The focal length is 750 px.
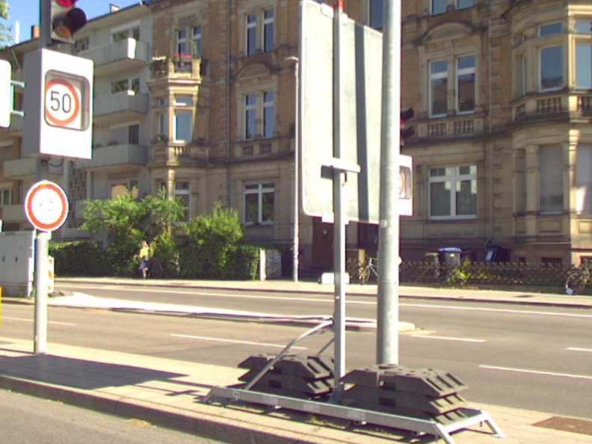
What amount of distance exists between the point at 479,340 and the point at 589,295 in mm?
10359

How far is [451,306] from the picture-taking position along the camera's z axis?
70.2 feet

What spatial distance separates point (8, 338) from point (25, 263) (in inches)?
473

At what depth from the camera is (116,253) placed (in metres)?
36.0

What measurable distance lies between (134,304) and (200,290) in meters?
6.60

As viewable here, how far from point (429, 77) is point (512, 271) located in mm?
9335

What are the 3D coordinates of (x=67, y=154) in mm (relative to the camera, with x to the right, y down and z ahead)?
(-13882, -3986, 44446)

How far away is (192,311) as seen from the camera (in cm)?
2007

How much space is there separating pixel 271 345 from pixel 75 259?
27.8 meters

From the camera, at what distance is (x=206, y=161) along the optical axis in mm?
36726

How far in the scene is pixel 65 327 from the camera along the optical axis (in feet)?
50.7

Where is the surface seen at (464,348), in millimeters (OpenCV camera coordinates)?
(2722, 2010, 12356)

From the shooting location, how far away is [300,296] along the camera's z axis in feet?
85.5

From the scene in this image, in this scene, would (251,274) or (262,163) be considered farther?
(262,163)

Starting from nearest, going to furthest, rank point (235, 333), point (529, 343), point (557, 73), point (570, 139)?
point (529, 343)
point (235, 333)
point (570, 139)
point (557, 73)

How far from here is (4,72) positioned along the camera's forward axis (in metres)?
22.5

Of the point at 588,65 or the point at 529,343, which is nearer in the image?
the point at 529,343

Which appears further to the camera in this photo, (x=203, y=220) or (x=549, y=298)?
(x=203, y=220)

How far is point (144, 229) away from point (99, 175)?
4.97 metres

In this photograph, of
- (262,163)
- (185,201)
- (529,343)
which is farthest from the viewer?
(185,201)

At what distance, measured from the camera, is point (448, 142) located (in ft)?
95.5

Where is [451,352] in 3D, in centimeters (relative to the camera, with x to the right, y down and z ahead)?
(244, 200, 1196)

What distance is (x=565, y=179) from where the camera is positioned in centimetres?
2449
